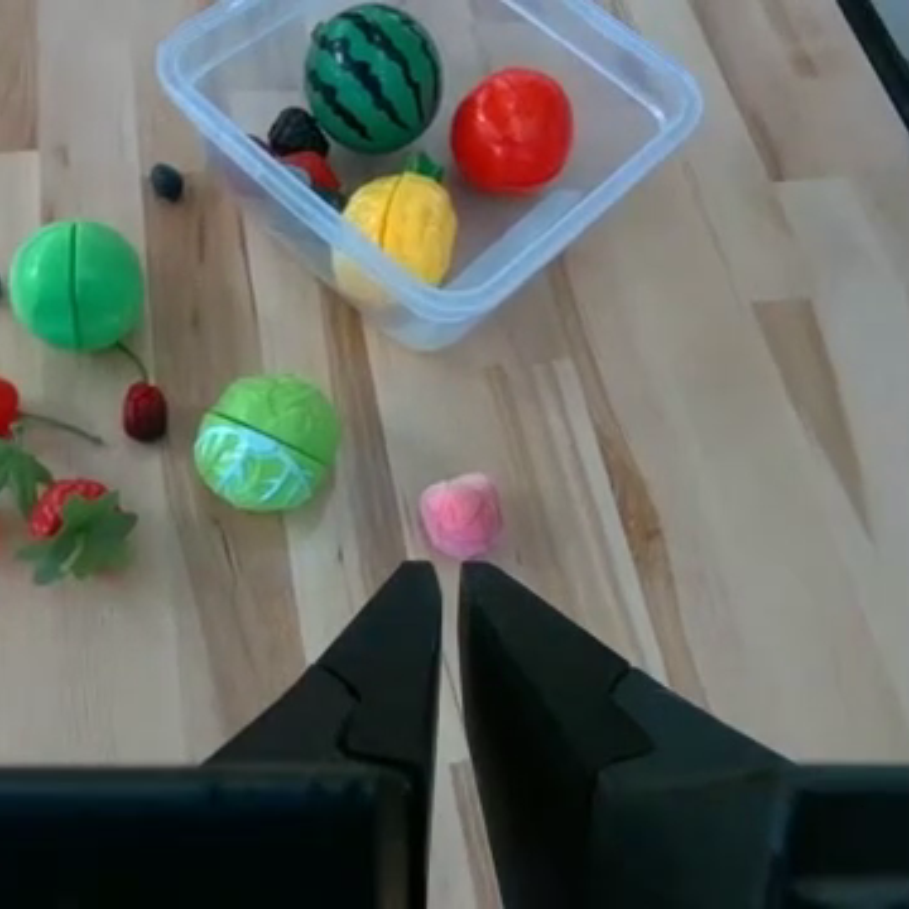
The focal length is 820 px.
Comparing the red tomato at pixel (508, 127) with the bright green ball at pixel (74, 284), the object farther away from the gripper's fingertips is the red tomato.
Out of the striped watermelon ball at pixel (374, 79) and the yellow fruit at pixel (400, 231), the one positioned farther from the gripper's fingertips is the striped watermelon ball.
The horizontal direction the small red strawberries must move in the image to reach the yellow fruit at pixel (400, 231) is right.
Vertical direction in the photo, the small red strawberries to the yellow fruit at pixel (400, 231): up.
